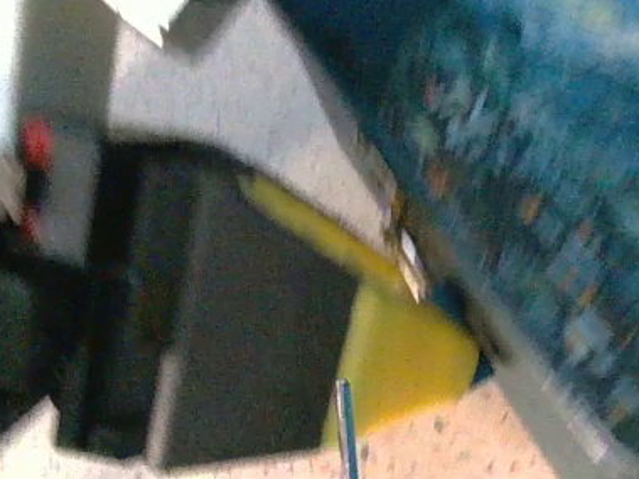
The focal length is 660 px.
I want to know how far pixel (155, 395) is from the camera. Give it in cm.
roughly 13.6 cm
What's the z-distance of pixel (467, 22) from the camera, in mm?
roughly 144 mm
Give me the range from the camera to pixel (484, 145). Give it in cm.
roughly 12.9 cm
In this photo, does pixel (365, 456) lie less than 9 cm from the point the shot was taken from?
no
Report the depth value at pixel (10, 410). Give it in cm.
roughly 12.3 cm
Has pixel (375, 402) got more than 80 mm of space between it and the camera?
yes
